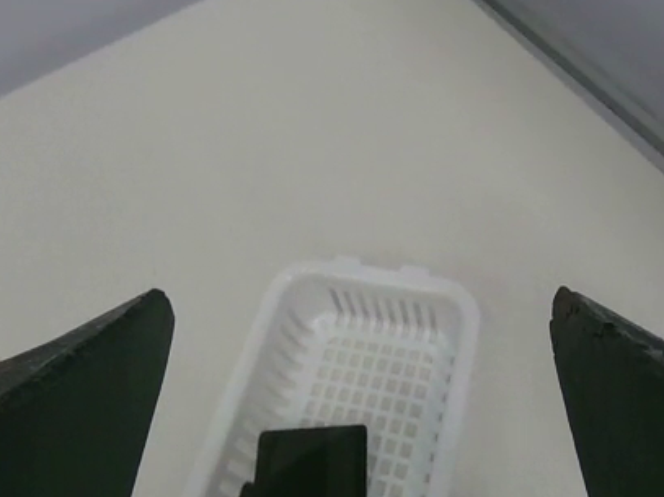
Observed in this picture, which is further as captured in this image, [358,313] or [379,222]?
[379,222]

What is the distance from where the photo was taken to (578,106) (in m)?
0.390

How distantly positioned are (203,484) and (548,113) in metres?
0.290

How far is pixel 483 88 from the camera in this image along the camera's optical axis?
0.417 meters

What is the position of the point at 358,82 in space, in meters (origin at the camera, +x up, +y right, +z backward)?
(0.118, 0.019, -0.447)

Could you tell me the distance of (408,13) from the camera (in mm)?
474

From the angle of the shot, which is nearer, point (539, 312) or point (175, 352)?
point (539, 312)

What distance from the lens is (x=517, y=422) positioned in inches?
11.80

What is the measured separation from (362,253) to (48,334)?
19.3 centimetres

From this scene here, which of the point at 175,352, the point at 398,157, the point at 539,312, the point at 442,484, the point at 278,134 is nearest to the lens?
the point at 442,484

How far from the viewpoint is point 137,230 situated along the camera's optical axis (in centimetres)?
42.0

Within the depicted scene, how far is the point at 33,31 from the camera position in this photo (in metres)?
0.510

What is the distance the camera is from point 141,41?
530mm

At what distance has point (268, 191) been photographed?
412mm

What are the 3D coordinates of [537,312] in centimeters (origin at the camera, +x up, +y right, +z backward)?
(-3.3, 10.7, -32.6)

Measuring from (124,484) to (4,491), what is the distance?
4.4cm

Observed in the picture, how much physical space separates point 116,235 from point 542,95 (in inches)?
11.43

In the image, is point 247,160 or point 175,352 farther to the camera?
point 247,160

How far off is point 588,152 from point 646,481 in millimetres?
306

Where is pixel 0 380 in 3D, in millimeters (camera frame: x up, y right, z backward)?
(-19, -47, -95)

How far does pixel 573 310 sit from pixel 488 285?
0.690 feet

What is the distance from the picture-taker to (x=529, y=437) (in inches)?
11.62

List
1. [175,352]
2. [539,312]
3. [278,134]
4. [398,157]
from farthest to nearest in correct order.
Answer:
[278,134]
[398,157]
[175,352]
[539,312]
